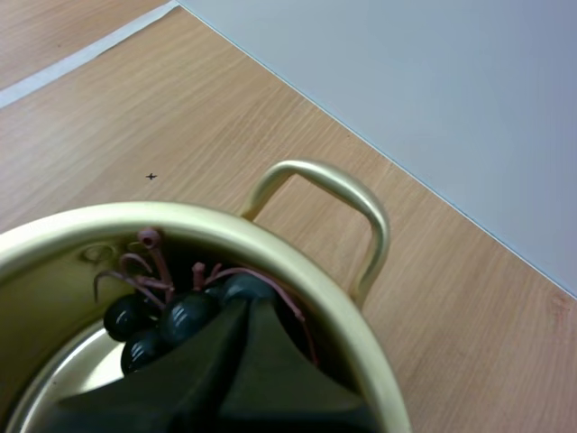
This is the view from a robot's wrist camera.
### Give the depth of the surface at (350,110) relative to the camera. Answer in centimetres. Answer in JSON.
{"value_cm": 24.7}

### How far into the scene is the grapes at (182,317), counting from the camera in centimetres? Answer in JSON.
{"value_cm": 10.8}

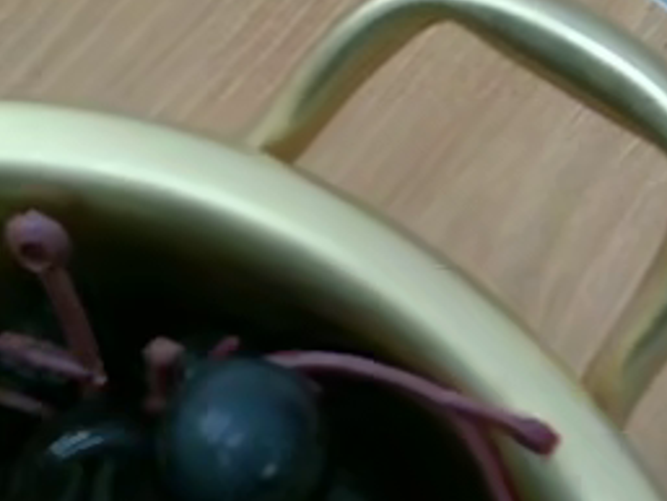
### Give the depth of the surface at (380,29) relative to the camera. Answer in centimetres. Answer in JSON.
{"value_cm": 11.4}

### How far into the scene is the surface at (333,369), counting from the camera in centimetres? Answer in JSON.
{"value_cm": 11.6}

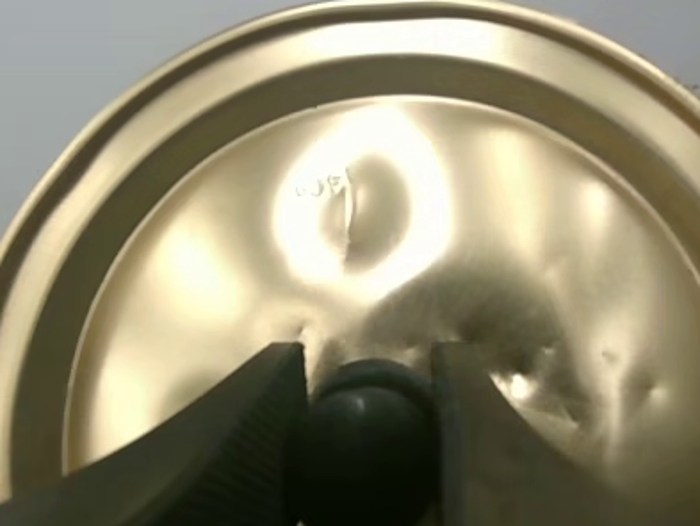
### Give the depth of the golden lid at (572,234) relative to the camera. Answer in centimetres. Answer in JSON.
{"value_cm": 13.7}

### How far into the scene is the surface at (59,430), counting from the camera in centimetres? Answer in JSON.
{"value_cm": 15.7}

